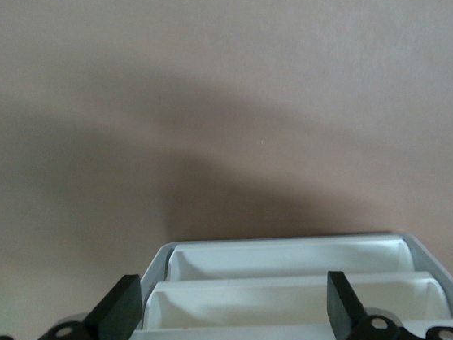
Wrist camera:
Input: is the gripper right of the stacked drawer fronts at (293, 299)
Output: Nope.
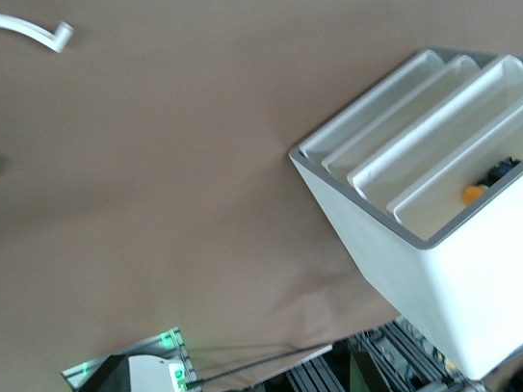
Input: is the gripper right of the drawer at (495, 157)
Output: Nope.
